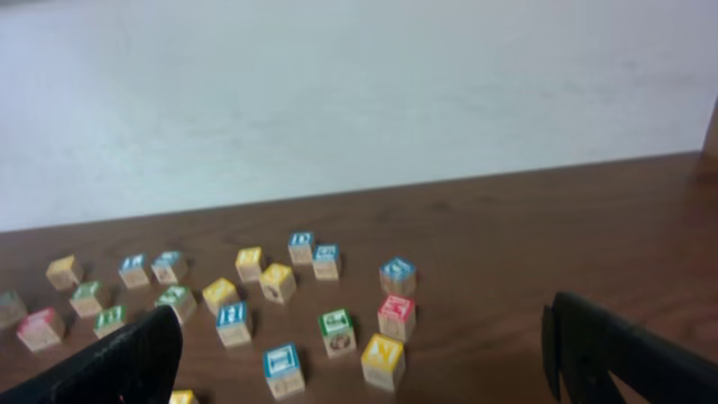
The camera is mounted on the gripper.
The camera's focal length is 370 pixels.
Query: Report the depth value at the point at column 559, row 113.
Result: 0.582 m
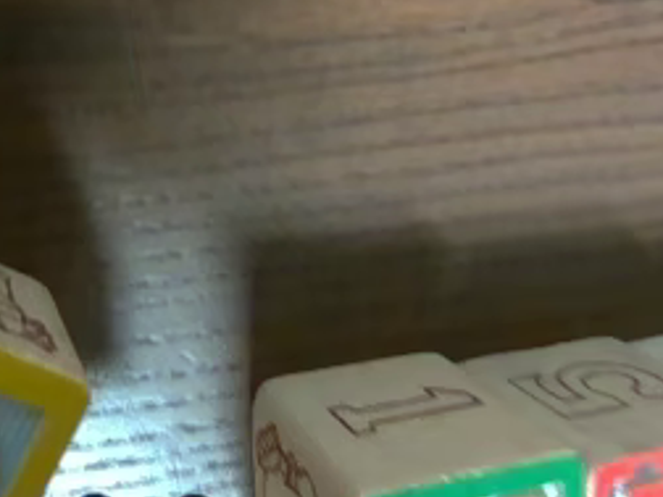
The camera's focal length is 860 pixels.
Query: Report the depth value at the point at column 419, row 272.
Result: 0.127 m
